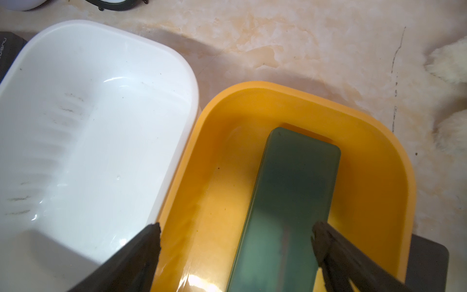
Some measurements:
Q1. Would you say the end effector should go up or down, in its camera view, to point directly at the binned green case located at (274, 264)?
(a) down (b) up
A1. a

